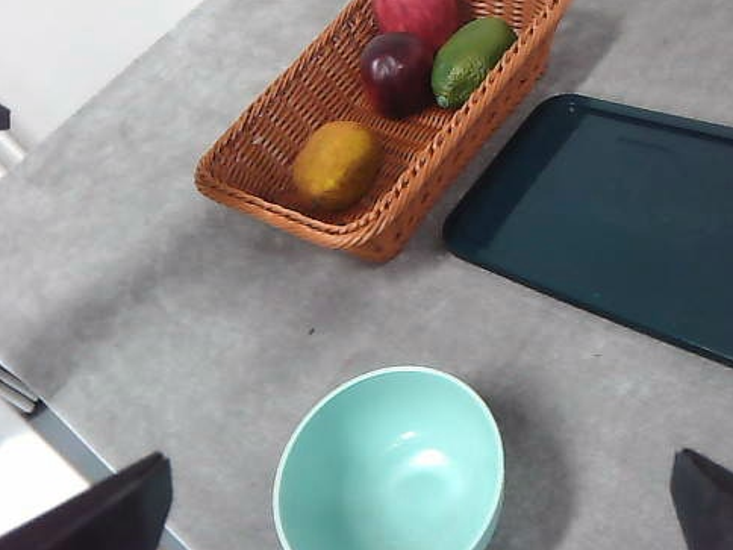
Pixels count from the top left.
<question>Judging from the image, how far is the plate located at (x=682, y=234) from the grey desk located at (x=167, y=296)?</question>
<answer>around 15.1in</answer>
<question>Given 30in, is the yellow-brown fruit located at (x=336, y=165) nearer the camera than that? (Y/N)</question>
<answer>Y</answer>
<question>Which is closer to where the photo was taken from, the plate located at (x=682, y=234) or the green fruit located at (x=471, y=59)?</question>
<answer>the plate</answer>
<question>So how far away from us is the dark purple fruit located at (x=394, y=68) in this picture?</question>
<answer>around 20.7in</answer>
<question>If I'm looking through this camera, how far away is the brown wicker basket located at (x=515, y=61)?</question>
<answer>around 18.8in</answer>
<question>How far is the point at (x=74, y=306) from me, looking through this camera?</question>
<answer>around 23.3in</answer>
<question>How much distance separates the camera from the point at (x=529, y=518)?</question>
<answer>around 13.6in</answer>
<question>Does the point at (x=411, y=76) or the point at (x=527, y=278) sit farther from the camera?</question>
<answer>the point at (x=411, y=76)</answer>
